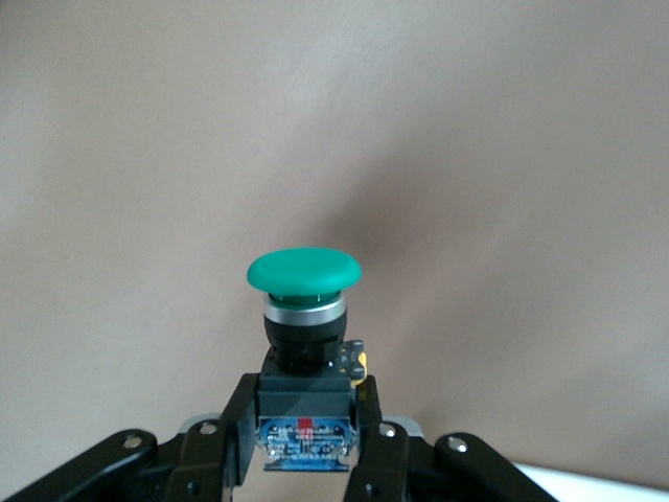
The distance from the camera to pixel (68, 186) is 35.0 cm.
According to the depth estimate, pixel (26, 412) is 43.2 cm from the camera.
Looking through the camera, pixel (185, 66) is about 31.4 cm away.
